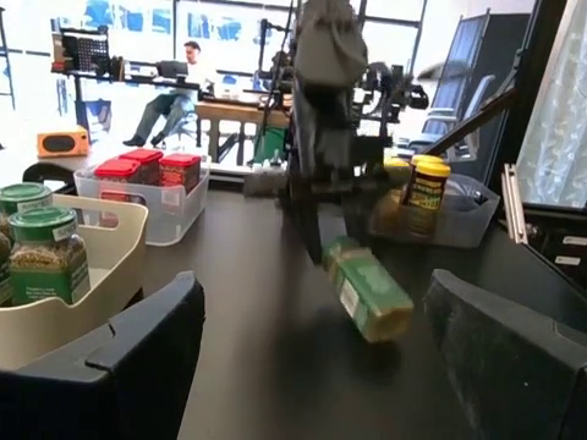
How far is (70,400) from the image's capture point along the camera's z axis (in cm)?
4.7

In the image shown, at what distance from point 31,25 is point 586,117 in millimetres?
4104

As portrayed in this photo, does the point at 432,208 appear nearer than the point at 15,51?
Yes

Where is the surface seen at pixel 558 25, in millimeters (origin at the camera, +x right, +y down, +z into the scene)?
(416, -307, 638)

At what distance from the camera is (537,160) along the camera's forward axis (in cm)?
268.0

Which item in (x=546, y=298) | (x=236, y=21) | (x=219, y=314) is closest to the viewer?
(x=219, y=314)

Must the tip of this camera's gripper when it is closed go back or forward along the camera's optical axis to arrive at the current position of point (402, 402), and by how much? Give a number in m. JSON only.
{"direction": "forward", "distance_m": 0.210}

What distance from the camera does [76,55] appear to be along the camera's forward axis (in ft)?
9.20

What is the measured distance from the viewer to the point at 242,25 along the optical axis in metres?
3.25

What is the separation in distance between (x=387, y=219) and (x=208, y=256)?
281mm

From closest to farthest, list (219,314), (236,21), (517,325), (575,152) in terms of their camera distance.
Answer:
(517,325)
(219,314)
(575,152)
(236,21)

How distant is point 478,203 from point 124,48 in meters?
3.46

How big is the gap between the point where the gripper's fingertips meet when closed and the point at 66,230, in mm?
277

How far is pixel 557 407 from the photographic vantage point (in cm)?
6.4

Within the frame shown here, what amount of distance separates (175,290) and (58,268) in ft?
0.87

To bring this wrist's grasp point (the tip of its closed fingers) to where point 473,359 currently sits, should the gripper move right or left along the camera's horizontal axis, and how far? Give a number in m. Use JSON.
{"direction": "right", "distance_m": 0.033}

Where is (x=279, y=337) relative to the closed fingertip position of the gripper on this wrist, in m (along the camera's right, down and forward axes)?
(-0.019, 0.092, 0.265)

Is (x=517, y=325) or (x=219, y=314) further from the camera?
(x=219, y=314)

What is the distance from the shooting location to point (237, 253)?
20.29 inches

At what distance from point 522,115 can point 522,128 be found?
23mm

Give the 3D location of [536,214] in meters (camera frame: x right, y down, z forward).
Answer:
(0.447, -0.010, 0.745)

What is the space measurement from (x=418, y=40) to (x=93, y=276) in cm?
343.3

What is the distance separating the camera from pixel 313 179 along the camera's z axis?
1.311ft

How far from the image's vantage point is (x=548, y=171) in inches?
102.44

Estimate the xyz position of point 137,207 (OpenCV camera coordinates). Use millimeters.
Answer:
(-163, -13, 405)

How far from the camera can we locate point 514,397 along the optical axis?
0.240 ft
